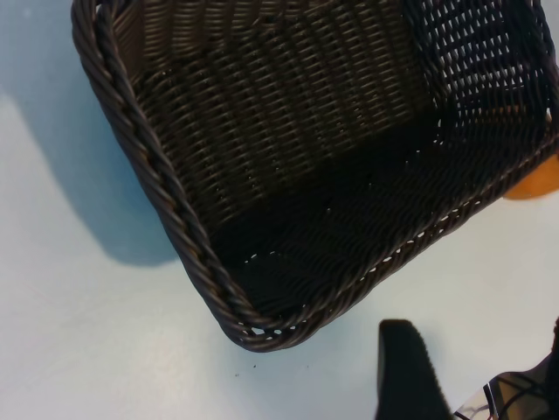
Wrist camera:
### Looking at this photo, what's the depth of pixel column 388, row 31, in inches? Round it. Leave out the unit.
12

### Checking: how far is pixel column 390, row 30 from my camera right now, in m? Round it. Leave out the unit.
0.31

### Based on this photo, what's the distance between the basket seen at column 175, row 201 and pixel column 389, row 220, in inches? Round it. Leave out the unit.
5

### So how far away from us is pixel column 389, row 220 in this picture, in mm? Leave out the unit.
251

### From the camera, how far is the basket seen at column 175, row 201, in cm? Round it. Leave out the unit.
19

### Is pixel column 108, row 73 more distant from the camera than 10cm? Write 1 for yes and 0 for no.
1

